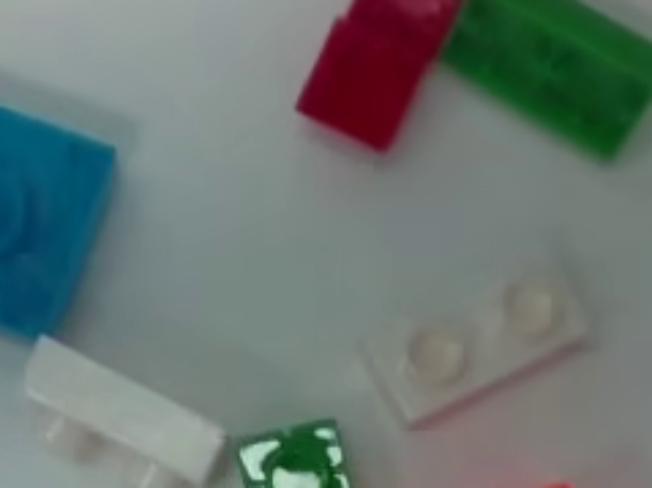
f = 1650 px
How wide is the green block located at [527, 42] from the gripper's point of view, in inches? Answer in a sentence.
The true width of the green block located at [527, 42] is 0.7 in.
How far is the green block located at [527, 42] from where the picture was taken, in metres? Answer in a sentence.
Seen from the camera, the green block located at [527, 42] lies at a depth of 0.254 m.
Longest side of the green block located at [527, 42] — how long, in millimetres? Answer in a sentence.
Judging from the image, the green block located at [527, 42] is about 32 mm long.
